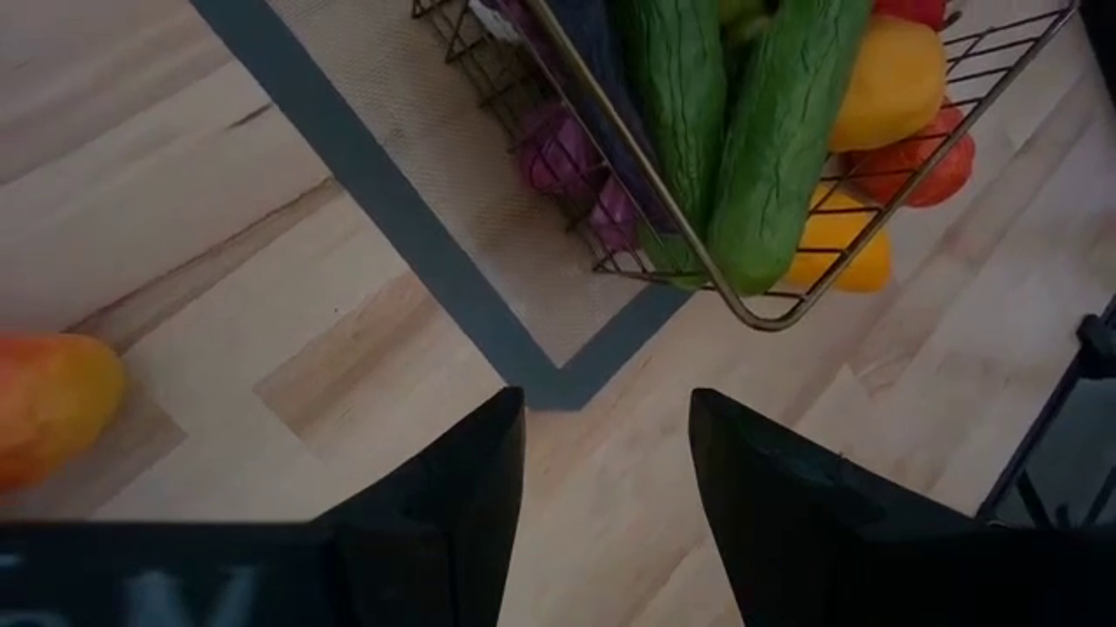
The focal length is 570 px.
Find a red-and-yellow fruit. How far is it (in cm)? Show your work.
Position in the image: (53, 404)
Endpoints: (63, 333), (63, 464)
Size in the image = 464 - 333 = 131 px
True size ≈ 4.5 cm
Distance from the camera = focal length * true size / size in the image = 570 * 4.5 / 131 = 19.6 cm
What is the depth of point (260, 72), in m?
0.244
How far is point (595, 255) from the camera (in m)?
0.311
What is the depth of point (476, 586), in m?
0.069
